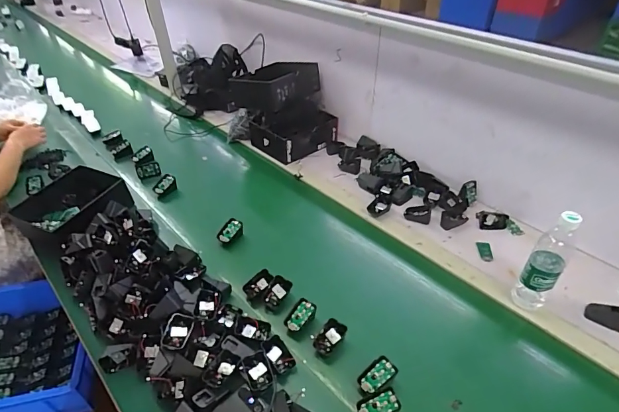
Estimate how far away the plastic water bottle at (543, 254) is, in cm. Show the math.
Opposite edges: (576, 212), (520, 307)
Actual span: about 21.0 cm
Span in pixels = sqrt((576 - 520)^2 + (307 - 212)^2) = 110 px
Focal length: about 390 px
Depth = focal length * actual span / span in pixels = 390 * 21.0 / 110 = 74.5 cm
